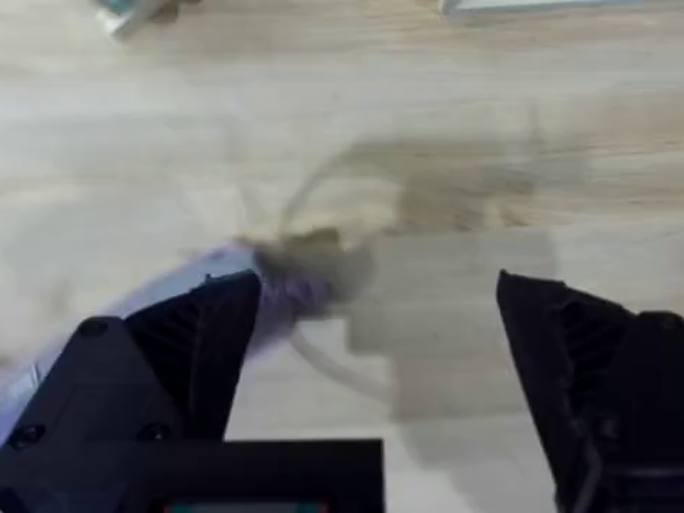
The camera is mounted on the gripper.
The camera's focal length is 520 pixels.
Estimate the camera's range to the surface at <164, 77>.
It's 37.3 centimeters away.

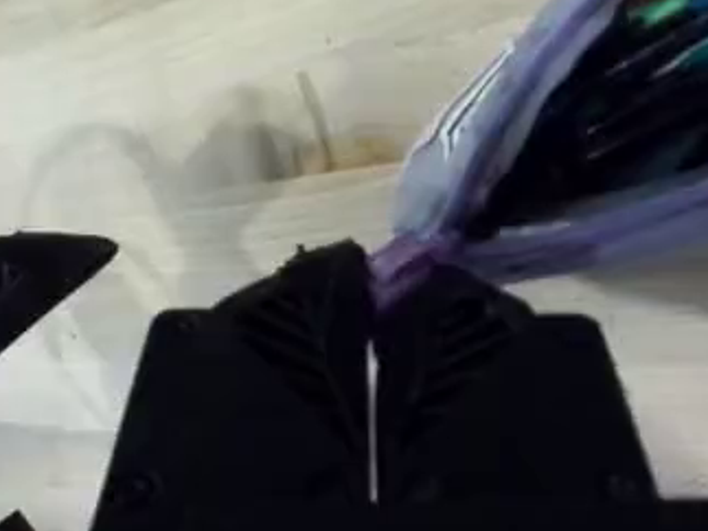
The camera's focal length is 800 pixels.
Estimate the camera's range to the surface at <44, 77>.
It's 43.2 centimeters away.

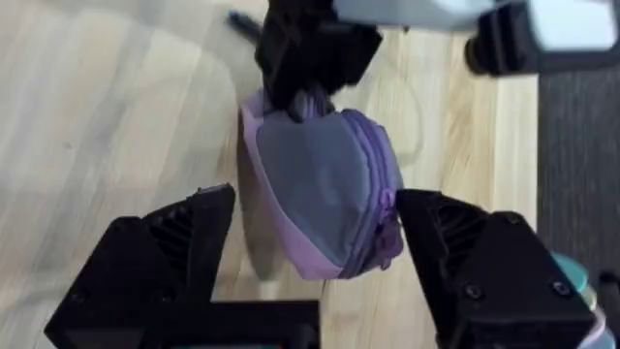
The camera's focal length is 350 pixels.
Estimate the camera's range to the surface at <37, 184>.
It's 28.6 centimeters away.

